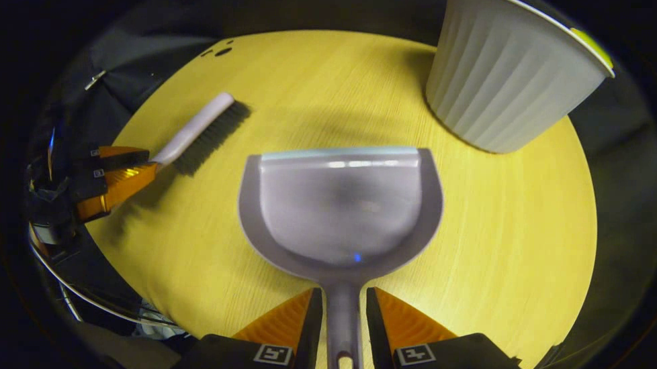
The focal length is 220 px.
<question>At what distance from the camera does the dustpan at (340,209) appear, in centimetres?</question>
<answer>Around 21.5 centimetres.</answer>
<question>At what distance from the camera does the spot at (281,298) appear, in centimetres?</question>
<answer>Around 19.5 centimetres.</answer>
<question>At what distance from the camera does the spot at (281,359) appear, in centimetres?</question>
<answer>Around 5.7 centimetres.</answer>
